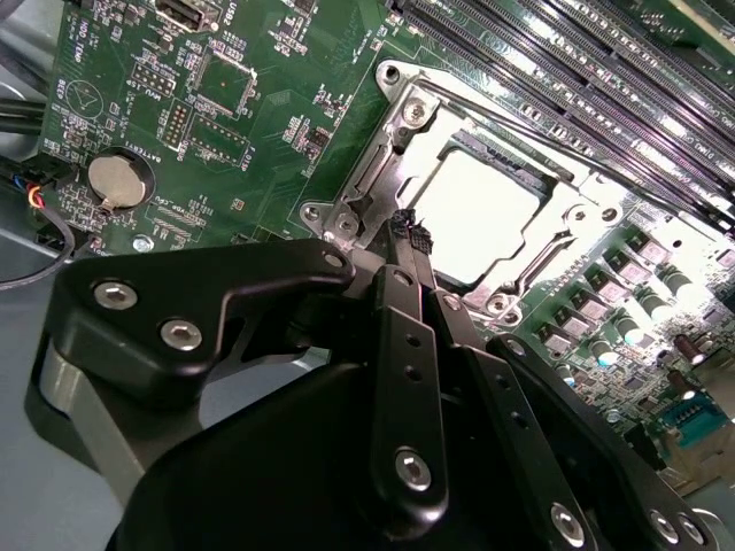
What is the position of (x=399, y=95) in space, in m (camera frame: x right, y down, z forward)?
(0.010, -0.056, 0.144)

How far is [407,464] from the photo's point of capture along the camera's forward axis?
0.209 ft

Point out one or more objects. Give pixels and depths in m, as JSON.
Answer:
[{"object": "thin locking lever", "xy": [550, 142], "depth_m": 0.152}, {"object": "coin battery", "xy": [121, 183], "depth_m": 0.160}, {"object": "cpu cover", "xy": [396, 142], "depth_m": 0.151}]

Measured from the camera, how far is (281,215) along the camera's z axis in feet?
0.56

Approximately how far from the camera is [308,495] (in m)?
0.06

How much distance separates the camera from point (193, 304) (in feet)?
0.26

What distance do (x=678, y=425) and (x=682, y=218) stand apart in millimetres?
112

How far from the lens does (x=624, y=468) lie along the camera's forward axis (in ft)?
0.28

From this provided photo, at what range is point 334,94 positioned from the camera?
148 mm

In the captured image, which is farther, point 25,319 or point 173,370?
point 25,319

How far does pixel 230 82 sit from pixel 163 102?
24 millimetres

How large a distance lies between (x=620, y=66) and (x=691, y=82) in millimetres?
24

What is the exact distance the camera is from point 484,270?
0.17 meters

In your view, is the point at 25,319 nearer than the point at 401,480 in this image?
No

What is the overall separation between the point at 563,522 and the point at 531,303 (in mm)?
132

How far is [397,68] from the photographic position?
14.1 cm

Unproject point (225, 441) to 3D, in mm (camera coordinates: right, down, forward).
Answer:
(-20, 24, 63)

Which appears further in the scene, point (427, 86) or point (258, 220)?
point (258, 220)
